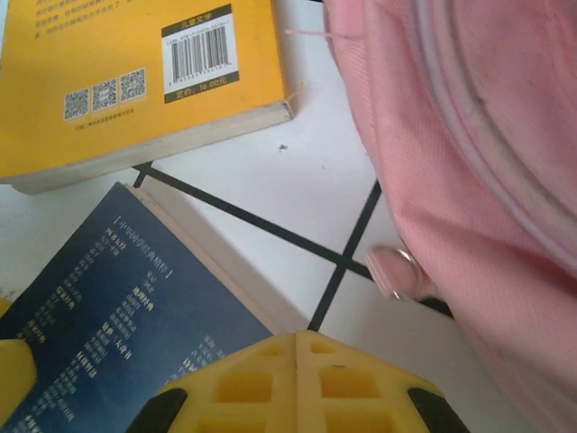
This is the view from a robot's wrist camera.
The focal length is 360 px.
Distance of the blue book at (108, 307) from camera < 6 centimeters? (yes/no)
No.
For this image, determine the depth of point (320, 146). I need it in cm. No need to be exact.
Roughly 14 centimeters.
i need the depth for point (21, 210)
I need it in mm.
Roughly 183 millimeters.
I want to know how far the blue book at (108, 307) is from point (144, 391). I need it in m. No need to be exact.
Roughly 0.03 meters.
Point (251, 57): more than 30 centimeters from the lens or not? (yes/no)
No.
